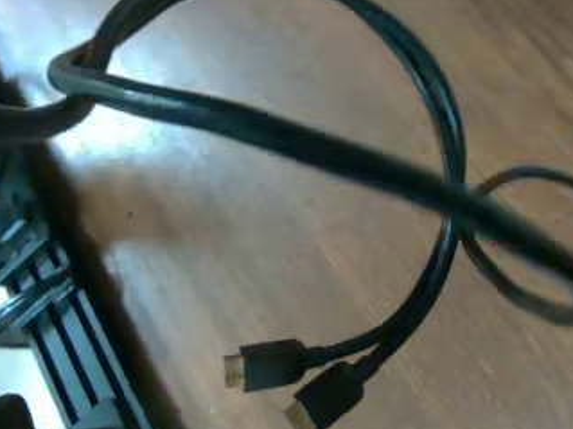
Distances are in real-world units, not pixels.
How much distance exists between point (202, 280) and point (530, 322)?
214 mm

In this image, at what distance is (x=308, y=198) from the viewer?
386mm

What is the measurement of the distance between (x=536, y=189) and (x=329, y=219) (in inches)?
5.00

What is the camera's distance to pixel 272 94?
0.415 metres

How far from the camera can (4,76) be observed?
1.756 feet

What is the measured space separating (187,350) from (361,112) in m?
0.199

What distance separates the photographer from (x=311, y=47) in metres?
0.410

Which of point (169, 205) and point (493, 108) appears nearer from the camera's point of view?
point (493, 108)

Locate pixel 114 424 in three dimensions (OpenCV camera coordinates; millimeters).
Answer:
(-111, 136, 383)

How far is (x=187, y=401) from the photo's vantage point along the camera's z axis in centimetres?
39.2

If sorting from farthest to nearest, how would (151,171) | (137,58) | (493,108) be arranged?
(137,58), (151,171), (493,108)

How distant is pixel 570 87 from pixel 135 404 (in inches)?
13.20

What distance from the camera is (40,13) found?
20.97 inches

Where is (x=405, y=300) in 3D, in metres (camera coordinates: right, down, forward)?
(0.071, 0.052, 0.345)

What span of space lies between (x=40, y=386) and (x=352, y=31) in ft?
1.225

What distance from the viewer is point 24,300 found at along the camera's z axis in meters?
0.425

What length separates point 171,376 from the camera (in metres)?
0.401

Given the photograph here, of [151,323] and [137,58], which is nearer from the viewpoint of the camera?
[151,323]

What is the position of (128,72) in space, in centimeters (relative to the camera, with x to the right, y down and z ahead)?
(-12.6, -11.4, 47.5)

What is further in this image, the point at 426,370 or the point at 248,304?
the point at 248,304

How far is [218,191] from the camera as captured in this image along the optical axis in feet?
1.365

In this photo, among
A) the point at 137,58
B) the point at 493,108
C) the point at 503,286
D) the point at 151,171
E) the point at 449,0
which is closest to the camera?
the point at 503,286

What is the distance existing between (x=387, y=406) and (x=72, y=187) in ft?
0.977
